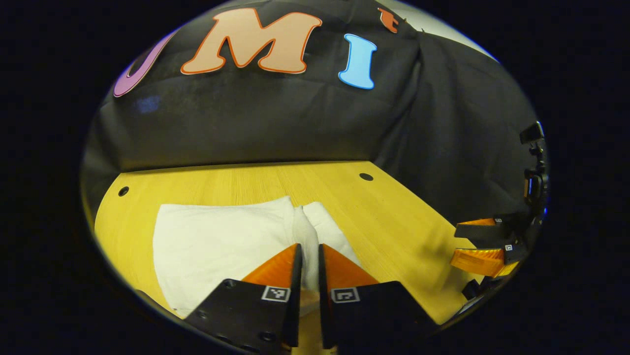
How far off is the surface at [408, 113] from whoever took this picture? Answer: Around 23.0 inches.
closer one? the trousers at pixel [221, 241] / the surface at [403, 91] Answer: The trousers at pixel [221, 241].
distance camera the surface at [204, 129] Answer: Around 13.7 inches.
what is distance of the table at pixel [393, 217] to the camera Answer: Around 14.9 inches.
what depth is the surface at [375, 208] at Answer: Around 15.8 inches.
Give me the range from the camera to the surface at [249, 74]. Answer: Around 11.6 inches.
